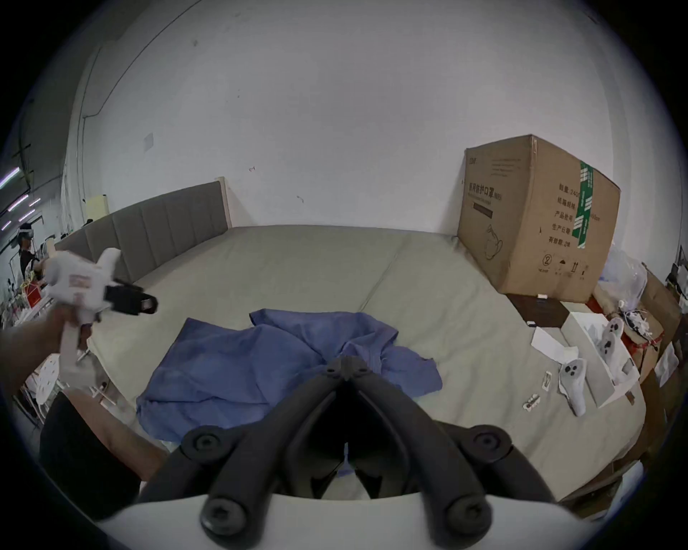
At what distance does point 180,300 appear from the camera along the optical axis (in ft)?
1.695

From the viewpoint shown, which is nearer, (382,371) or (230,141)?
(382,371)

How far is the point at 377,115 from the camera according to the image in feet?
2.760

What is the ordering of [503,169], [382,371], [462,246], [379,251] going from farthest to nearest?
[462,246] → [379,251] → [503,169] → [382,371]

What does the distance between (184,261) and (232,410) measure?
898 mm

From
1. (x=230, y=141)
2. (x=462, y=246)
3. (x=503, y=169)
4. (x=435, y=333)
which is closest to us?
(x=435, y=333)

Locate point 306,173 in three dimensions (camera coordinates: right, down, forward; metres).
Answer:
(-0.219, -0.592, 1.072)

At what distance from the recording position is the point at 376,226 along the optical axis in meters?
1.139

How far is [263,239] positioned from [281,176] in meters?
0.424

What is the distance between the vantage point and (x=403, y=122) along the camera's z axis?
83.3cm

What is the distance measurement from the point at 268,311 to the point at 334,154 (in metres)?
0.935

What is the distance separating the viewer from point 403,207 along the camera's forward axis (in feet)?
3.460

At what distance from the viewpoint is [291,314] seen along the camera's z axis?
1.381 ft

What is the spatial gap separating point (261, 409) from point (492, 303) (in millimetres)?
609

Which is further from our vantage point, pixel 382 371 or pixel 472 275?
pixel 472 275

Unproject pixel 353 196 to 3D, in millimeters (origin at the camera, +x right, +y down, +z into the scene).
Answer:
(55, -443, 1086)

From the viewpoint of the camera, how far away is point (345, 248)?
0.844 meters

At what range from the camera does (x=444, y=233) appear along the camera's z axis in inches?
41.62

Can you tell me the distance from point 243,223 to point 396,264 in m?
1.145

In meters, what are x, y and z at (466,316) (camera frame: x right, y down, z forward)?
(0.304, 0.103, 0.443)

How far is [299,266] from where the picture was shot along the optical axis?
0.700 m

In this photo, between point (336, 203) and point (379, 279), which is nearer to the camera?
point (379, 279)

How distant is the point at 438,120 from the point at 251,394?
4.203ft
